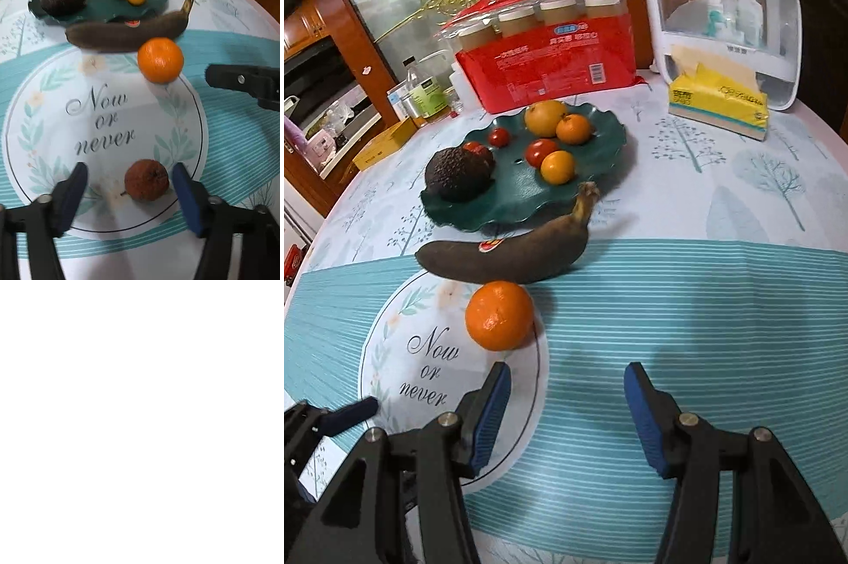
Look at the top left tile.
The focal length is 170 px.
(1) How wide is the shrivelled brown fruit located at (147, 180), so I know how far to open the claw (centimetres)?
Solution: Somewhere near 3.1 cm.
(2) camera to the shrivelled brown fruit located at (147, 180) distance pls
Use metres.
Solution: I'd say 0.107 m.
